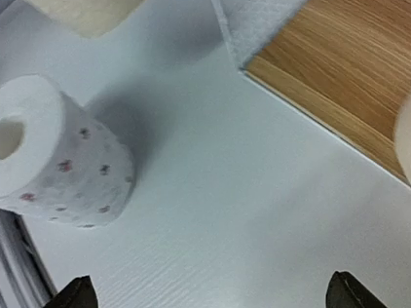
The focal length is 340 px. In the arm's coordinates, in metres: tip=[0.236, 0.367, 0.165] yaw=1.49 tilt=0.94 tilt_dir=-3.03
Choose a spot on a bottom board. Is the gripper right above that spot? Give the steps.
Bottom board: pixel (345, 58)
Spot straight below the gripper: (264, 283)
Gap right in the image ≈ 0.091 m
Gap up in the image ≈ 0.186 m
Image right, in the arm's axes = (cos(yaw), sin(yaw)) = (cos(1.49), sin(1.49)) = (0.081, 0.997)
Image up, in the arm's axes = (-sin(yaw), cos(yaw)) = (-0.997, 0.081)
Move = gap right × image right + gap up × image up = 0.091 × (0.081, 0.997) + 0.186 × (-0.997, 0.081) = (-0.178, 0.106) m
Target = tip + move = (0.236, 0.367) + (-0.178, 0.106) = (0.058, 0.473) m
Distance to move = √((-0.178)² + 0.106²) = 0.207 m
Lined up (within 0.02 m)? 0.207 ≥ 0.02, so no
